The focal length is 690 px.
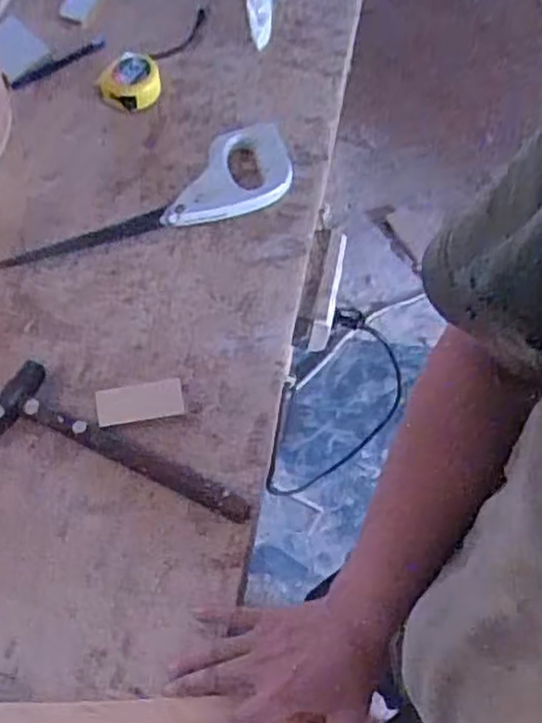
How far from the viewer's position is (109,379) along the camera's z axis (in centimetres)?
72.2

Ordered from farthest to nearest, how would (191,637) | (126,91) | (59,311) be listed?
(126,91), (59,311), (191,637)

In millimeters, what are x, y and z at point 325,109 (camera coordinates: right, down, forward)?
(55, -281, 922)

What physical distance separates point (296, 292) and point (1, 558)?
1.386 ft

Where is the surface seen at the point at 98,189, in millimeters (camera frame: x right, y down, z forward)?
(-216, -199, 893)

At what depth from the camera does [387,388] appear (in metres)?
1.589

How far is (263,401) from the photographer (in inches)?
28.30

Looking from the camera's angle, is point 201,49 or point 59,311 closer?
point 59,311

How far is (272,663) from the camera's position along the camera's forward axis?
1.700 feet

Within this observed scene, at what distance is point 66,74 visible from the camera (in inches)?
35.26

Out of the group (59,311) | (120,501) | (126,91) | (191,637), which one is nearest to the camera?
(191,637)

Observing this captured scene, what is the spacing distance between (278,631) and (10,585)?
263 mm

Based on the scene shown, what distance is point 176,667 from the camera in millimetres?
549

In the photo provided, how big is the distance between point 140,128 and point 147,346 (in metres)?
0.296

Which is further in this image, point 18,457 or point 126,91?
point 126,91

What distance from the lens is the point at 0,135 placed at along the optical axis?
826mm

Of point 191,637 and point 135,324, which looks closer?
point 191,637

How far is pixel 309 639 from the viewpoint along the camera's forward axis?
1.683 ft

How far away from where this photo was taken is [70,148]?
88.1cm

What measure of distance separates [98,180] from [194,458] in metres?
0.397

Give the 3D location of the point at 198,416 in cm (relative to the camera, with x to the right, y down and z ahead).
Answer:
(-7.6, 6.0, 70.4)

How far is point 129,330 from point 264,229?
0.194 metres

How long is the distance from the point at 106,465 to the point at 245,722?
0.914 feet
